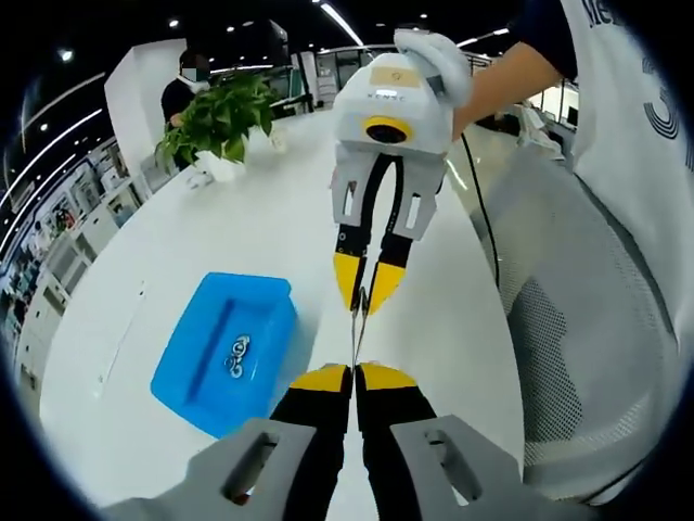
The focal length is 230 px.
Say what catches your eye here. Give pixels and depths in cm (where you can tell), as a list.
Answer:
- container (196, 364): 20.3 cm
- tweezers (355, 327)

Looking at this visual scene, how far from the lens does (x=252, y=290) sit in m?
0.243

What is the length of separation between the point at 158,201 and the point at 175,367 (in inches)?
32.07

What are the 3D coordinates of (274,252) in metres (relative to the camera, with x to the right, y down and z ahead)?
(-0.117, -0.013, 0.338)

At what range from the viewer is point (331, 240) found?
344 millimetres

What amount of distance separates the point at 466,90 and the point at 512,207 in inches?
10.57

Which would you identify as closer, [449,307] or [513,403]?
[513,403]

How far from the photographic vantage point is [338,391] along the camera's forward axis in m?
0.081

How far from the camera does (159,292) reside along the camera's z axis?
11.72 inches

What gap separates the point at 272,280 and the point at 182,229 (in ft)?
1.313

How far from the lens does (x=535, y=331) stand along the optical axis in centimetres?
20.0

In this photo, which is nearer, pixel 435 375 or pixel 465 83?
pixel 465 83

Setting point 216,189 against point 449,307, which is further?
point 216,189

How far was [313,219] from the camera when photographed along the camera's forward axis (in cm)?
38.8

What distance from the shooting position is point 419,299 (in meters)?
0.253

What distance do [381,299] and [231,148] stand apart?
1.864ft

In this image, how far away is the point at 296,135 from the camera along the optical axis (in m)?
0.885

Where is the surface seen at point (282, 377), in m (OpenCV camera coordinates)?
(-0.068, 0.116, 0.201)
